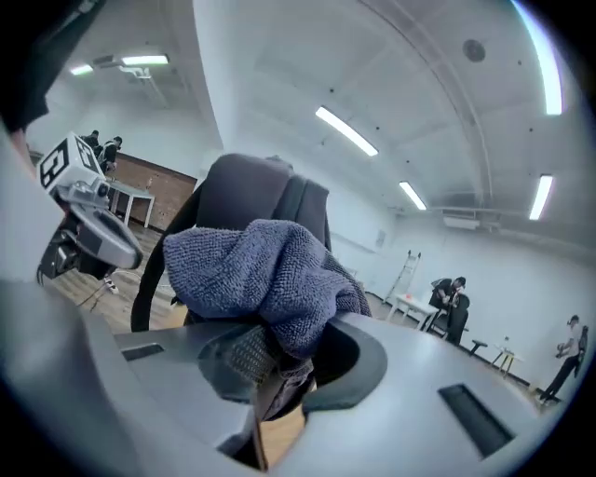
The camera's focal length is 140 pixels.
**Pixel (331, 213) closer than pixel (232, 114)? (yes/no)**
No

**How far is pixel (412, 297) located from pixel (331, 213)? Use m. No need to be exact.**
Close to 2.6 m.

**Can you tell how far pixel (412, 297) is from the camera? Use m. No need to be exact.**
1.8 m or so.

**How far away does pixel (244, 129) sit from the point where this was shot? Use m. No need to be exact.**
I'd estimate 2.6 m.

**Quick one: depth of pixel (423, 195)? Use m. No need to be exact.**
Roughly 3.1 m.

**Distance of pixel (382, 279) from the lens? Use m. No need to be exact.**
Depth: 4.3 m.

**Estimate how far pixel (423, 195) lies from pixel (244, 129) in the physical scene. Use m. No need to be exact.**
Roughly 4.9 m in a straight line.

